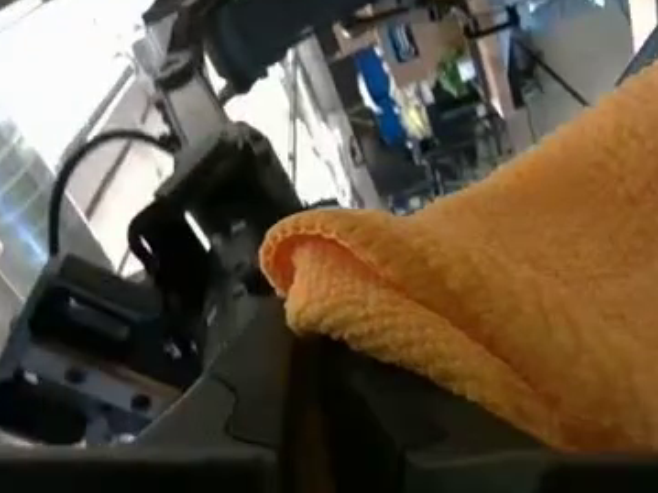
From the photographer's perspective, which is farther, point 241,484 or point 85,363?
point 85,363

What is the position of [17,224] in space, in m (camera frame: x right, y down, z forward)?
(-1.463, -0.101, 2.622)

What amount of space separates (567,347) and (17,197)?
9.767 ft

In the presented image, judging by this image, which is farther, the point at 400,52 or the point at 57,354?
the point at 400,52

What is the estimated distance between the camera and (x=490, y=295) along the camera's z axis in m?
0.08

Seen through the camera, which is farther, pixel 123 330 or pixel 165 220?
pixel 165 220

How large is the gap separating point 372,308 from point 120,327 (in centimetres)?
11.0

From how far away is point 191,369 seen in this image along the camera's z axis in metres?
0.18

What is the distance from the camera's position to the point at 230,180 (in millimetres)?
289

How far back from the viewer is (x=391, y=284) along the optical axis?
0.08 m

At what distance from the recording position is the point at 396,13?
226.1 cm

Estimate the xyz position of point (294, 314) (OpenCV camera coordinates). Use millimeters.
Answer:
(-5, 10, 87)

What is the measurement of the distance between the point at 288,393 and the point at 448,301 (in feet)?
0.08

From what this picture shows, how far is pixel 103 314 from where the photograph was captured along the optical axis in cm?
16.4

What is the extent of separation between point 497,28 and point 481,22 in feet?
0.22

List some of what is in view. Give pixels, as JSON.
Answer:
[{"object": "cloth", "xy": [614, 255]}]

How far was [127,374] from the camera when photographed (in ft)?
0.54

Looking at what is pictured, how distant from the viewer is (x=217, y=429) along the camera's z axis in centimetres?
6.0
